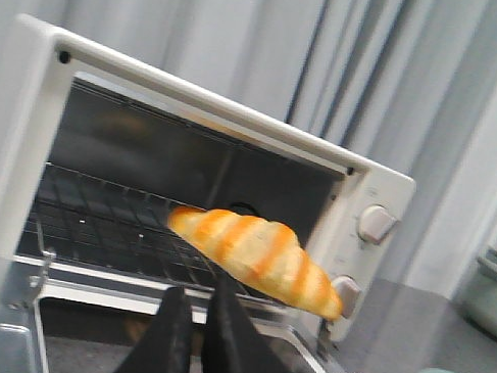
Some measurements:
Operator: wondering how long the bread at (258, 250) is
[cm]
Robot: 15 cm
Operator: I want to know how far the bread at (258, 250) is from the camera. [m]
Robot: 0.39 m
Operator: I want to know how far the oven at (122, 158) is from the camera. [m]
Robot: 0.55 m
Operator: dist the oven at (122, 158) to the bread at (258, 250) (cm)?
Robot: 22 cm
